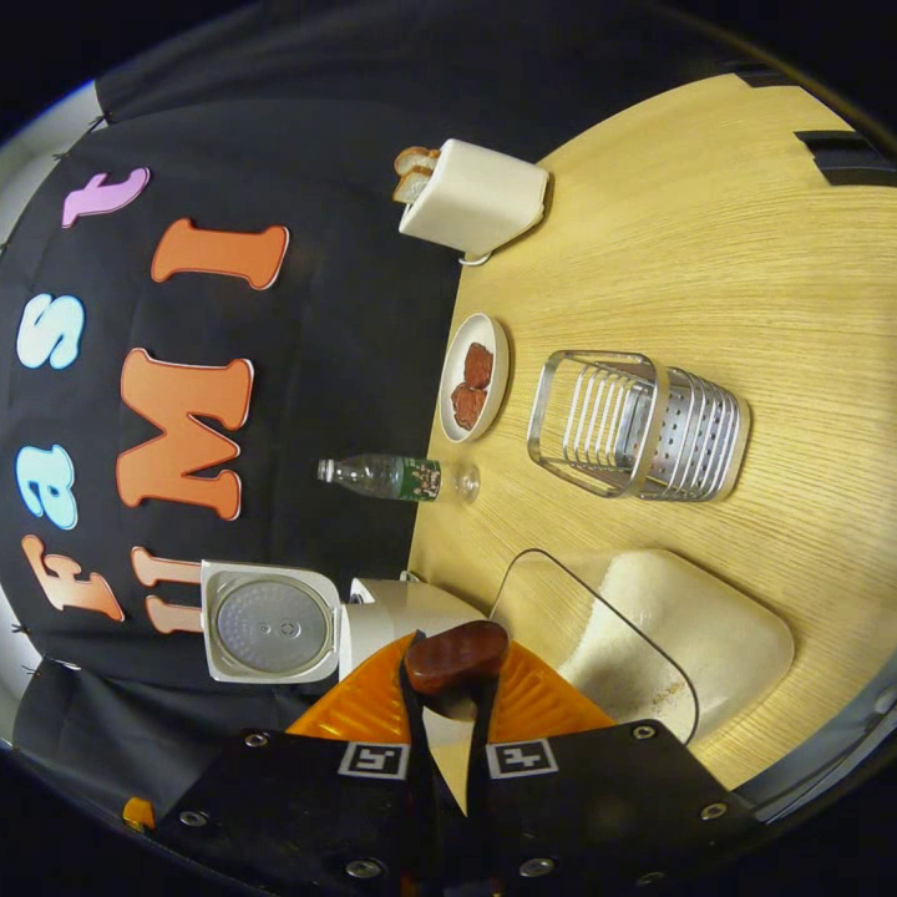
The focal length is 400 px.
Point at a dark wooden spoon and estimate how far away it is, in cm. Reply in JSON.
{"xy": [455, 657], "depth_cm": 10.3}
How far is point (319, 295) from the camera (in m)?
0.700
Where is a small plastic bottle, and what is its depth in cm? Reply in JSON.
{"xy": [380, 477], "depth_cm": 50.1}
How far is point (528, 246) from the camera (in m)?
0.455
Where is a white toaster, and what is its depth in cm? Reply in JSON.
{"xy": [475, 197], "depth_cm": 36.2}
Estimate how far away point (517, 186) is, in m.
0.362
